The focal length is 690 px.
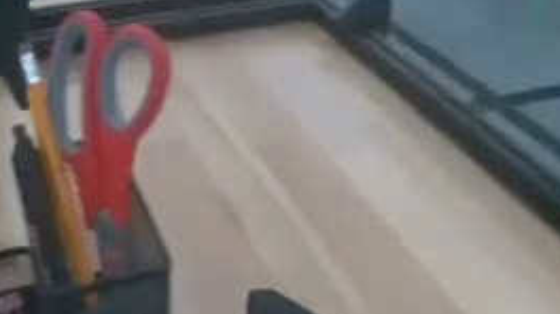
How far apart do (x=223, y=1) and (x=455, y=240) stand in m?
0.36

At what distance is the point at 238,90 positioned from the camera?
1.920 feet

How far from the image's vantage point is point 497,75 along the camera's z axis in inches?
93.72

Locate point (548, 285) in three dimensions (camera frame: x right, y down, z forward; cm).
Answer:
(14.8, 7.4, 42.5)

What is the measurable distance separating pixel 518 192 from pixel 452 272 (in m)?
0.10

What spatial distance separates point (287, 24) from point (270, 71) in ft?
0.31

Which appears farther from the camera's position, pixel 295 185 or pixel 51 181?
pixel 295 185

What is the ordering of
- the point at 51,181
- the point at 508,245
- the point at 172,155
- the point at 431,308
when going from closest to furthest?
the point at 51,181 < the point at 431,308 < the point at 508,245 < the point at 172,155

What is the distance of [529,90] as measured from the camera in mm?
2317

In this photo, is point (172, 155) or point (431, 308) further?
point (172, 155)

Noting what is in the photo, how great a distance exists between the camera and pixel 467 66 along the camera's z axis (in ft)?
7.95

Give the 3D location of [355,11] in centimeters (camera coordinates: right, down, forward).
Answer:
(6.3, -12.8, 66.0)

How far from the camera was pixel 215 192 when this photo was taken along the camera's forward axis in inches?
18.51

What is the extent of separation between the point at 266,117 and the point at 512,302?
0.746 ft

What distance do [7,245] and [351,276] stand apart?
208mm

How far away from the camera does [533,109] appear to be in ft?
7.32

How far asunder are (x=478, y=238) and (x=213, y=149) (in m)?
0.19

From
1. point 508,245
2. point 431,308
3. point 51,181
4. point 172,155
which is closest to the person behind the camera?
point 51,181

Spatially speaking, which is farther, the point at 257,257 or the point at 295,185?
the point at 295,185

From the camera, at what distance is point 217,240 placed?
42.9 cm

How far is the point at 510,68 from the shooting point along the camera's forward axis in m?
2.43

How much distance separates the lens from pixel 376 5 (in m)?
0.67

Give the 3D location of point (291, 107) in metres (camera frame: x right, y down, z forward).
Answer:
(0.006, -0.039, 0.568)
